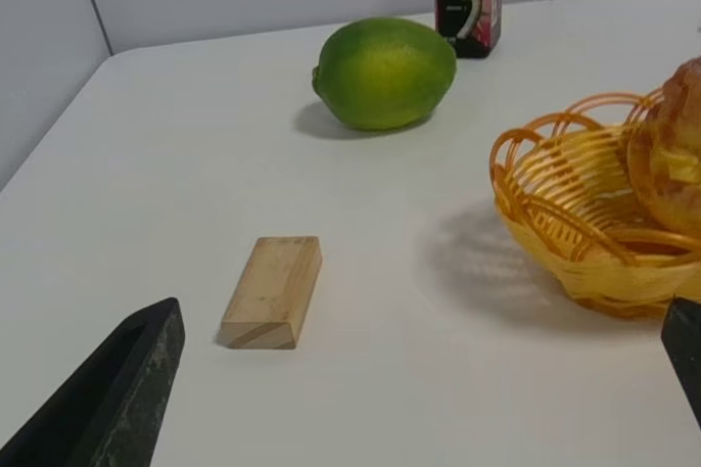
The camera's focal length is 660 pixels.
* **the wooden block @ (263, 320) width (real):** 32 mm.
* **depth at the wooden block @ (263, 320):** 270 mm.
